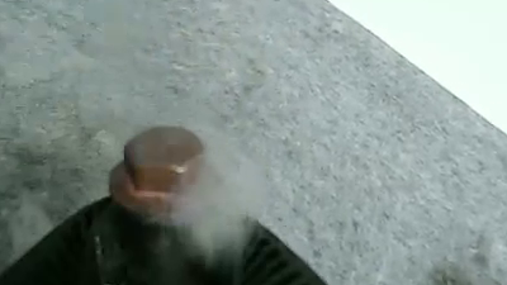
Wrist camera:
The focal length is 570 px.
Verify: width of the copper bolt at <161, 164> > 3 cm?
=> no
